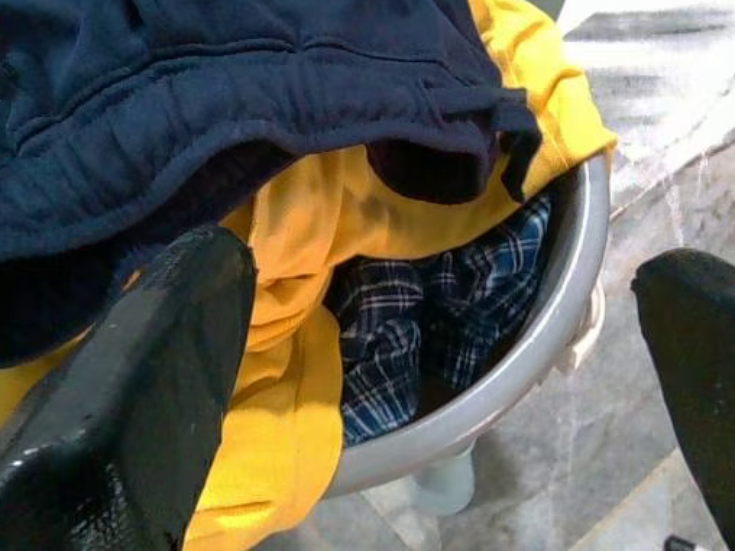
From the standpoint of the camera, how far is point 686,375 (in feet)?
0.281

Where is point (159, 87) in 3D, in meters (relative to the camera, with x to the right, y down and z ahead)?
(-0.062, -0.056, 0.175)

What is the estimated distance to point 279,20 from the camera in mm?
201

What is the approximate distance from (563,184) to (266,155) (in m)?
0.169

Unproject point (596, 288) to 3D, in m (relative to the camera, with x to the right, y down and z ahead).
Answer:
(0.113, 0.007, 0.282)

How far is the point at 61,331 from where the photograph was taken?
188 millimetres

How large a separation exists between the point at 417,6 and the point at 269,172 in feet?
0.360

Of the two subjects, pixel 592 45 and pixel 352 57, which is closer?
pixel 352 57

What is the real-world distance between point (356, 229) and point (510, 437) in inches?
25.21

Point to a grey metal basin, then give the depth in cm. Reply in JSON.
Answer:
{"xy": [543, 337], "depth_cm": 24.7}

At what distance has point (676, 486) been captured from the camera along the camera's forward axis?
2.517 ft

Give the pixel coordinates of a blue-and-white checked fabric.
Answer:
(420, 337)

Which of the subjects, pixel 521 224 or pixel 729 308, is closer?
pixel 729 308

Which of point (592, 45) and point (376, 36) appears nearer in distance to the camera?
point (376, 36)

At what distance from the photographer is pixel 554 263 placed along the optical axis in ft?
0.922

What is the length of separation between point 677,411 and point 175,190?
0.457 feet

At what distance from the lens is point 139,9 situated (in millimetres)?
178

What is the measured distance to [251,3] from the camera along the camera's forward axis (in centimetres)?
19.6

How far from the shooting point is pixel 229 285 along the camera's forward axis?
91mm
